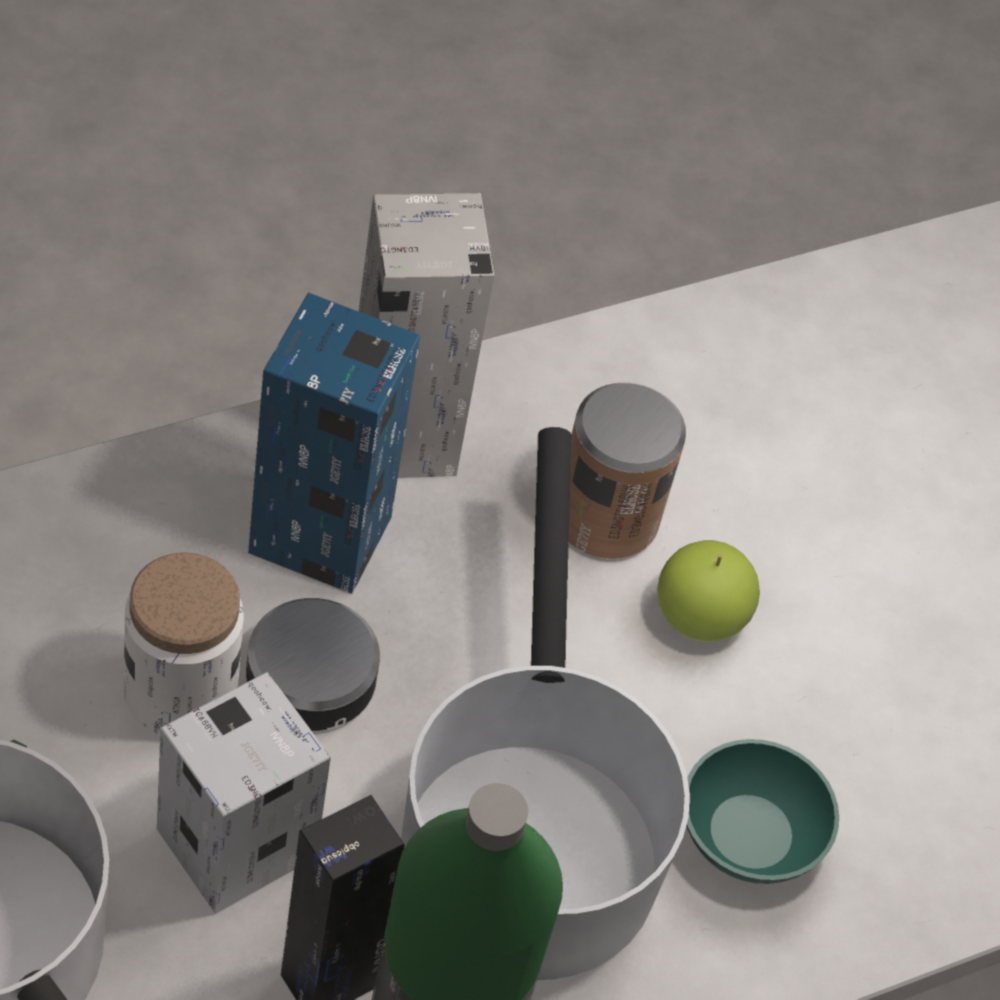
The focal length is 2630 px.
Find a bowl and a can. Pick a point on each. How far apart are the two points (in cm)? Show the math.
Bowl: pixel (761, 811), depth ≈ 169.3 cm
Can: pixel (622, 468), depth ≈ 171.0 cm
Offset across the image ≈ 23.8 cm
Depth offset = 171.0 − 169.3 = 1.7 cm
Total distance = √(offset across the image² + depth offset²) = √(23.8² + 1.7²) = 23.9 cm
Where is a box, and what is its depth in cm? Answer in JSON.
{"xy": [437, 303], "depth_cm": 166.4}
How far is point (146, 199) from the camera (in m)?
2.785
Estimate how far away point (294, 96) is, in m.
2.898
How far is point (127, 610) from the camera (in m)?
1.612
